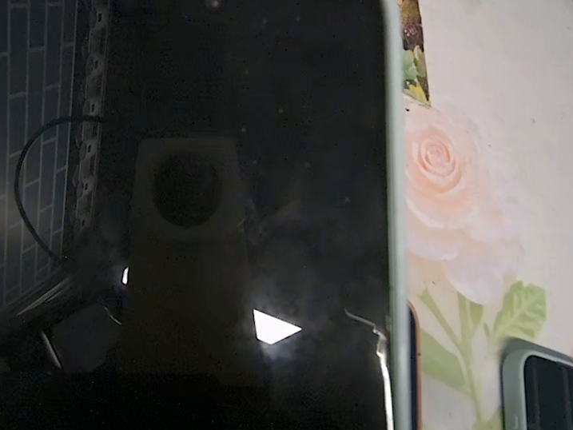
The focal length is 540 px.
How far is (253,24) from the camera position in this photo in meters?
0.076

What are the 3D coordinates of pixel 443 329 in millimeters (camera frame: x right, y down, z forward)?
(74, 53, 296)

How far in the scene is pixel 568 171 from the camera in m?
0.408

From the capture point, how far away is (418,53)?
34.2cm

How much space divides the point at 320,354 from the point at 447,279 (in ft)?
0.785

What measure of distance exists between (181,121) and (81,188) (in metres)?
0.017

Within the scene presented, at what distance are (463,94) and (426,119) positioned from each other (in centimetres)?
4.6

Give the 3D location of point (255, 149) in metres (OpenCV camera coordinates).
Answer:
(-0.005, -0.009, 0.077)

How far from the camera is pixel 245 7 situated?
75 millimetres

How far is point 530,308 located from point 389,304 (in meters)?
0.290

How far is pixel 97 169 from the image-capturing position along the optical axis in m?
0.073

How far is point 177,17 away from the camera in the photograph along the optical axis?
0.074 meters

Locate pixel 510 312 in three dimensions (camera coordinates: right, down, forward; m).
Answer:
(0.118, 0.049, 0.332)

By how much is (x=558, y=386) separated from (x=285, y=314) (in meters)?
0.285

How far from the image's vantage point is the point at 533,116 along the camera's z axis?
401 mm

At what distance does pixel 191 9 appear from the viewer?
74 mm

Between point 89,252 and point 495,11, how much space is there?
40.3cm

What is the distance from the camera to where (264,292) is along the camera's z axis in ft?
0.257
